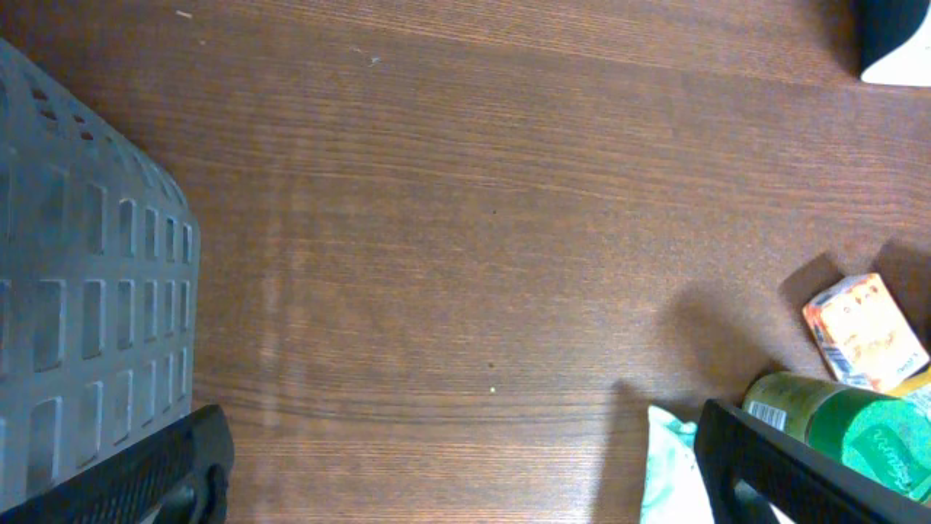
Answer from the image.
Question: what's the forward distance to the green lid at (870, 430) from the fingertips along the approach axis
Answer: 12.9 centimetres

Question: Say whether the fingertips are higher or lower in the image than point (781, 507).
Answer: higher

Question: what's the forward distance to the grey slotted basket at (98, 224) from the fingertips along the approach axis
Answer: 9.5 centimetres

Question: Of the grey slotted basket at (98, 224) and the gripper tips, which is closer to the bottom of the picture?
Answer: the gripper tips

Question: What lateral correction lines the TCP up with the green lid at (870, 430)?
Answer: 23.2 centimetres to the right

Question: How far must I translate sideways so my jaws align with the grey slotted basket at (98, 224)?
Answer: 14.0 centimetres to the left

